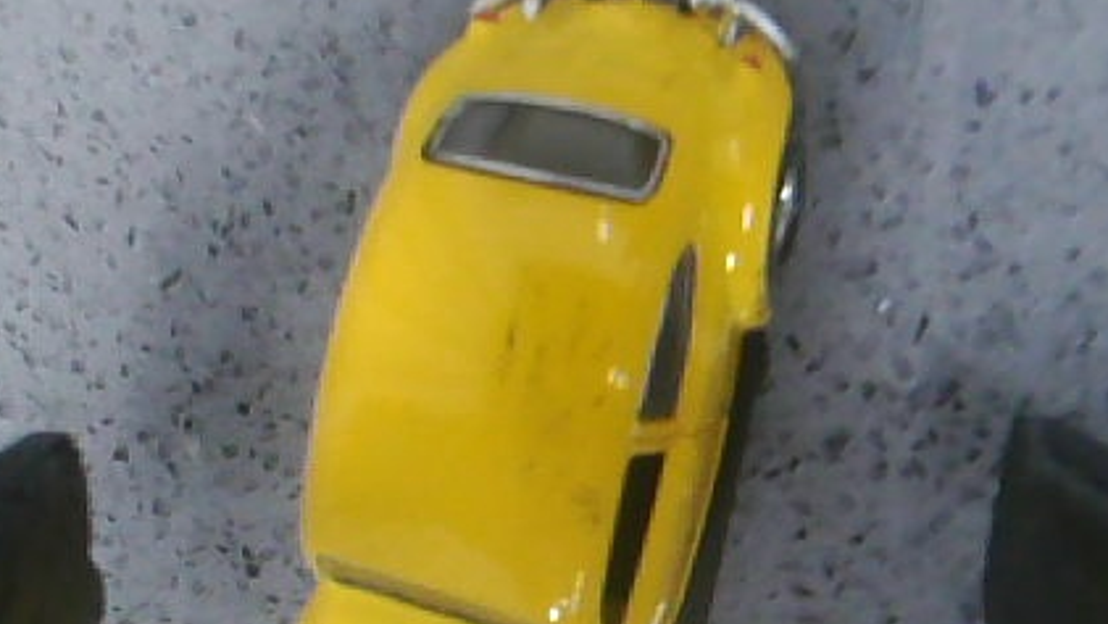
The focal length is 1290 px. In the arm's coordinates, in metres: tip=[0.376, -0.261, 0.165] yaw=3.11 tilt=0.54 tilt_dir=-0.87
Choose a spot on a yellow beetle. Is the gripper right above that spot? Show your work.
Yellow beetle: pixel (585, 214)
Where the gripper would land: (566, 556)
Gap right in the image ≈ 0.000 m
Gap up in the image ≈ 0.034 m
Image right, in the arm's axes = (cos(yaw), sin(yaw)) = (cos(3.11), sin(3.11)) = (-1.000, 0.032)
Image up, in the arm's axes = (-sin(yaw), cos(yaw)) = (-0.032, -1.000)
Move = gap right · image right + gap up · image up = 0.000 · (-1.000, 0.032) + 0.034 · (-0.032, -1.000) = (-0.001, -0.034) m
New position = tip + move = (0.376, -0.261) + (-0.001, -0.034) = (0.375, -0.295) m
Length of the move = √((-0.001)² + (-0.034)²) = 0.034 m
Lined up (within 0.02 m)? 0.034 ≥ 0.02, so no
